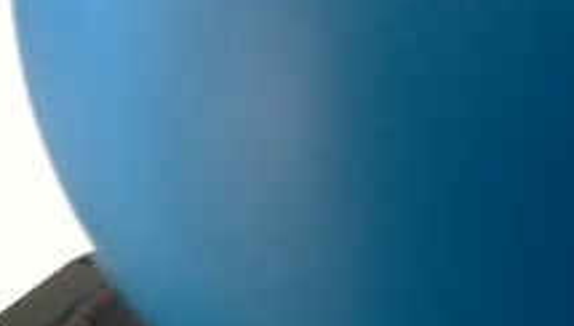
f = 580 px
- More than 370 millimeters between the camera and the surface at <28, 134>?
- No
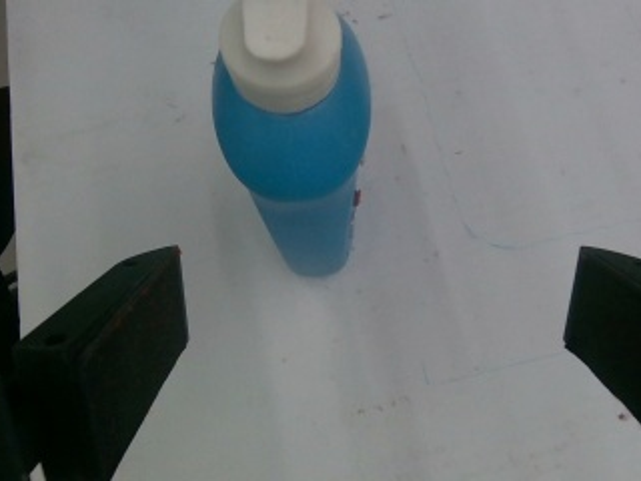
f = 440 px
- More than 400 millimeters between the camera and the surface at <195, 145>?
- No
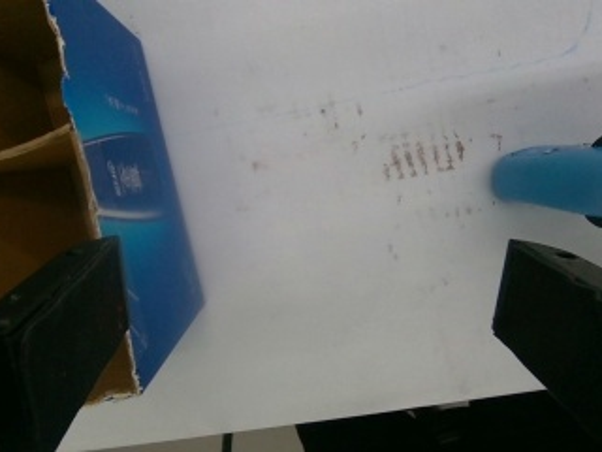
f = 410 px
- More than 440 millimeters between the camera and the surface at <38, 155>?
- No
